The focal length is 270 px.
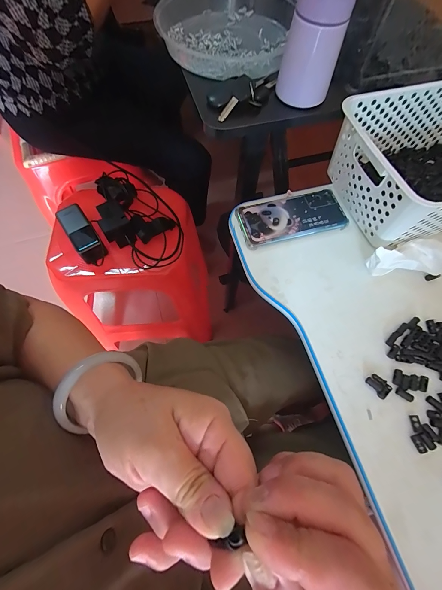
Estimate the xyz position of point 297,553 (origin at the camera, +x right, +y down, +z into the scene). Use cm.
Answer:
(3.0, 10.1, 10.7)

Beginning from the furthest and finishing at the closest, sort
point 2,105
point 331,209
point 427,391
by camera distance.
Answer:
point 2,105 > point 331,209 > point 427,391

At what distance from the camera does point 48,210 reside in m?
0.853

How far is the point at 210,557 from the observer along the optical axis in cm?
12.5

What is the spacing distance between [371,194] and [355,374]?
0.812 feet

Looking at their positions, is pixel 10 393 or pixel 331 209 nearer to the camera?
pixel 10 393

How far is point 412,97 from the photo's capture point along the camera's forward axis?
1.403ft

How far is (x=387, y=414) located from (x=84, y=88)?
32.71 inches

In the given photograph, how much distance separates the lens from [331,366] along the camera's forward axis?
1.136 ft

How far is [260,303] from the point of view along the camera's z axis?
1025mm

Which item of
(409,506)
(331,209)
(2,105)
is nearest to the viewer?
(409,506)

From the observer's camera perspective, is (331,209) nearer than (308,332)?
No

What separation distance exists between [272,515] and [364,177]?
42.2cm

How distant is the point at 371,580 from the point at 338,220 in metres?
0.417

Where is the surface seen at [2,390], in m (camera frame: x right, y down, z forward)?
(-0.161, 0.070, 0.201)

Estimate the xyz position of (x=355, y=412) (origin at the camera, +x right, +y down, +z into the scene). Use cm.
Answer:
(16.1, 14.0, 32.6)

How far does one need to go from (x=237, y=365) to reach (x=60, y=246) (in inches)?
19.97

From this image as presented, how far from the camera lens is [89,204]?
28.42 inches

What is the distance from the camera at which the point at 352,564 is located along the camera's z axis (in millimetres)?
106

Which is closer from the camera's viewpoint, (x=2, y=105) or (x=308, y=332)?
(x=308, y=332)

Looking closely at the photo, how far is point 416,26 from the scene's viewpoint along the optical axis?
509 millimetres

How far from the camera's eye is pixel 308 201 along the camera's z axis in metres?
0.444

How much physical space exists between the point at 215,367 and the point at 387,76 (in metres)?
0.524
